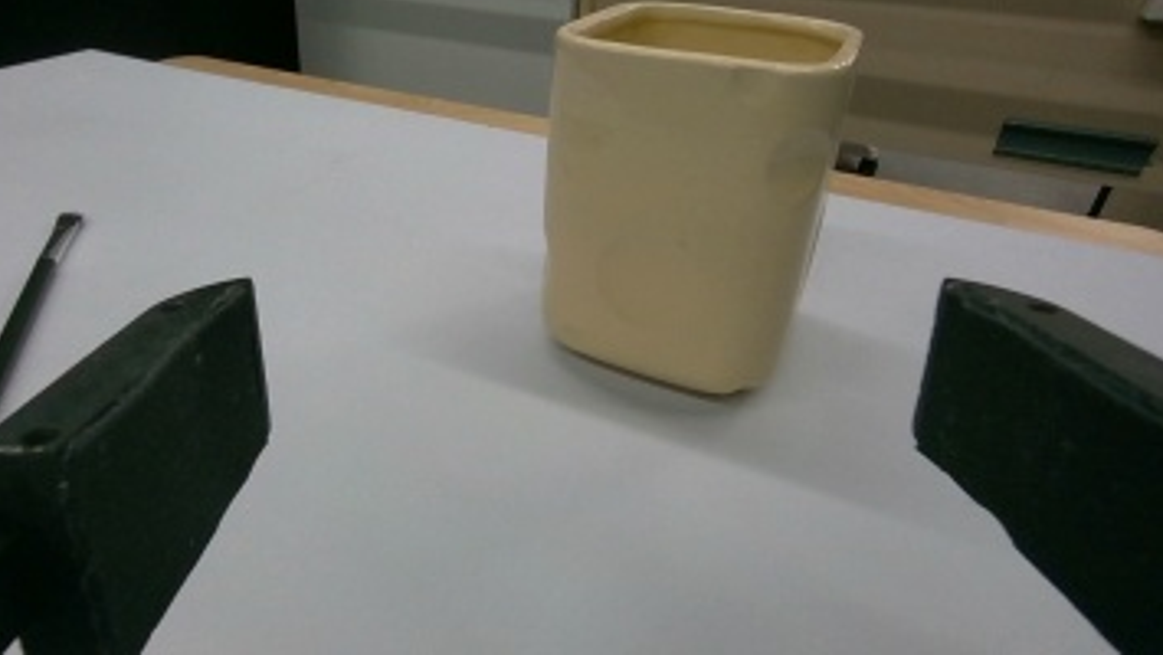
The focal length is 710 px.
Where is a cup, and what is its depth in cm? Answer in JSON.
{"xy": [692, 188], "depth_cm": 19.5}
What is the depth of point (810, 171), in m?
0.188
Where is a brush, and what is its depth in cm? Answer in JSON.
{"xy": [18, 316], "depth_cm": 25.5}
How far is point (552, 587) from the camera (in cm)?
16.8
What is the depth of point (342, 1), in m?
1.713
